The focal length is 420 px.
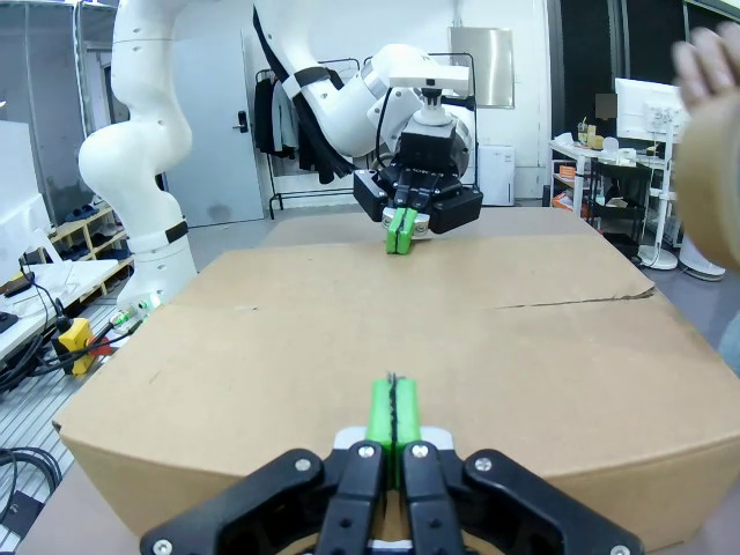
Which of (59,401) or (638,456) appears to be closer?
(638,456)

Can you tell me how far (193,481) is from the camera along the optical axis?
0.457 feet

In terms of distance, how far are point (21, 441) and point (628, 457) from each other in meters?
0.795

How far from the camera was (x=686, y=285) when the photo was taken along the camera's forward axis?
180.0 cm

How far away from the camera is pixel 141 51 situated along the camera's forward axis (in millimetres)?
521

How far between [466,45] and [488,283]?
3.606 m

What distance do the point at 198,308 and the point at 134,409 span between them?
11.1 cm

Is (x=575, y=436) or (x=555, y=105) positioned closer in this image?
(x=575, y=436)

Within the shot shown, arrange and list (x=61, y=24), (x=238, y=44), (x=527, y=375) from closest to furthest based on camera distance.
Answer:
(x=527, y=375) → (x=61, y=24) → (x=238, y=44)

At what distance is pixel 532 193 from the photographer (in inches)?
140.96

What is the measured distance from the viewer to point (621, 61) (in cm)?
291.9

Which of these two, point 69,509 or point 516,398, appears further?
point 69,509

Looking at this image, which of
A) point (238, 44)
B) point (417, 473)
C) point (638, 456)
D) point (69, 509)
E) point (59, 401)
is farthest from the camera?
point (238, 44)

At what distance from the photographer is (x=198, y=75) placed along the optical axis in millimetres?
2864

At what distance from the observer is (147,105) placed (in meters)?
0.573

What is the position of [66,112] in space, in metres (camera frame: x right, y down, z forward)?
(-1.907, -1.149, 2.091)

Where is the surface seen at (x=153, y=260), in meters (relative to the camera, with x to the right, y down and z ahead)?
(-0.352, -0.049, 0.658)

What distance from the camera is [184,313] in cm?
26.2

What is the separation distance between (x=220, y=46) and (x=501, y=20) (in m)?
2.342

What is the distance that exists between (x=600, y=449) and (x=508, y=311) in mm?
104

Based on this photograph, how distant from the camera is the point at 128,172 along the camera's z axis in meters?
0.557

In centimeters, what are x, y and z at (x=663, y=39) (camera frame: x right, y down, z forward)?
(287.6, -237.0, 270.7)

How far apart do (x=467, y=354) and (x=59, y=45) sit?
311.6 cm
